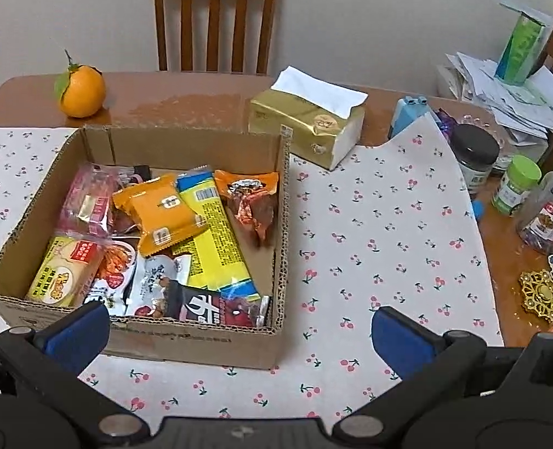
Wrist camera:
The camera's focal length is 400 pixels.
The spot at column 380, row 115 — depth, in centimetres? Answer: 64.3
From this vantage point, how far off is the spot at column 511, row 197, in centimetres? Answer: 49.8
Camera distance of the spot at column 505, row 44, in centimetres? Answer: 122.1
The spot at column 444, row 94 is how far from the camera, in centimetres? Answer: 124.5
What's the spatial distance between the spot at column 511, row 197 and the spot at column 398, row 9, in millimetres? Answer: 957
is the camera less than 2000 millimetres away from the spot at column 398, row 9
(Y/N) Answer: Y
